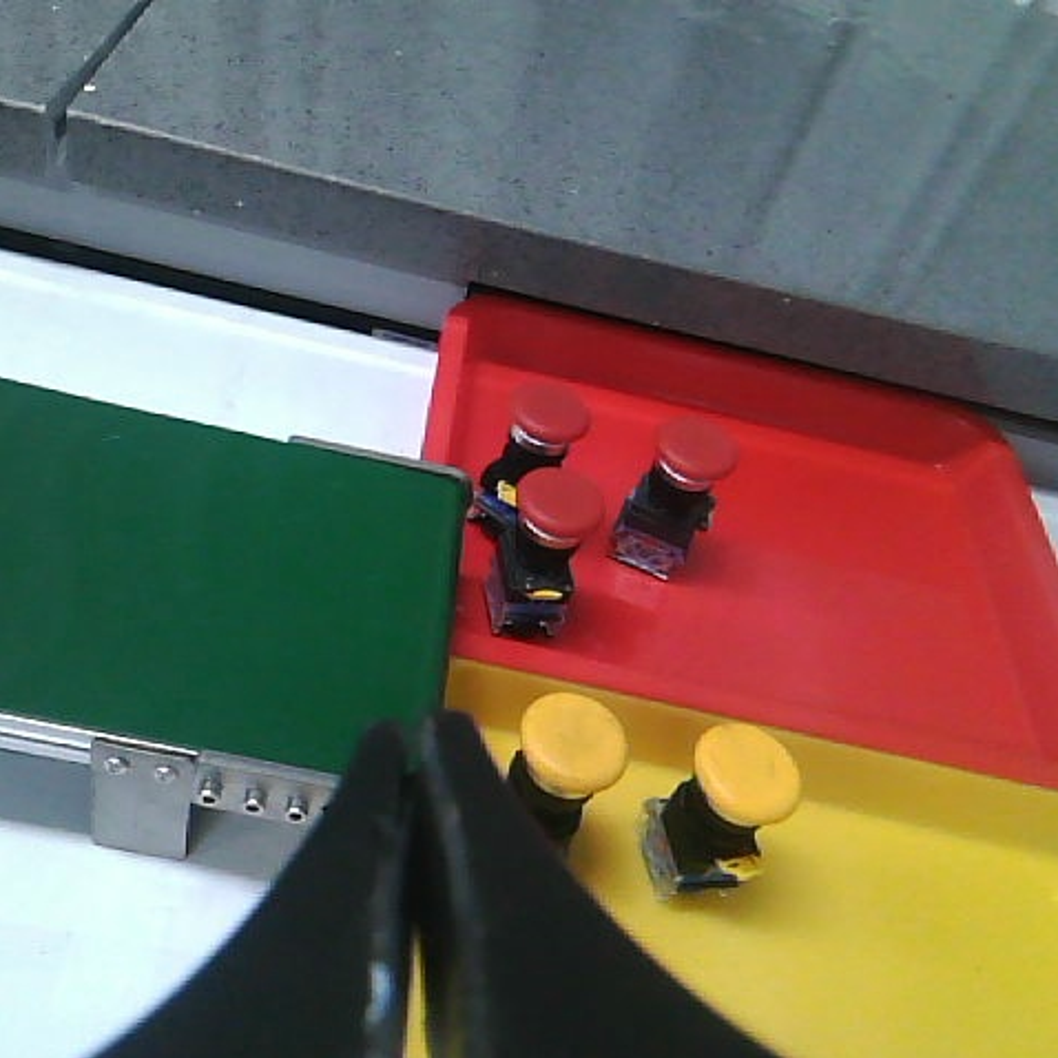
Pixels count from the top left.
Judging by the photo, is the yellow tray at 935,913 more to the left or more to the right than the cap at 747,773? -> right
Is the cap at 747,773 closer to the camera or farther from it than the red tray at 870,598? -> closer
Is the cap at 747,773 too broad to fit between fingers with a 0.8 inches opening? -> Yes
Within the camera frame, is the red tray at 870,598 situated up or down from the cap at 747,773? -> up
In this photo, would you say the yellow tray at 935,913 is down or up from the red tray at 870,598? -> down
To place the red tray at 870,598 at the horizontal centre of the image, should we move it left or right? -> left
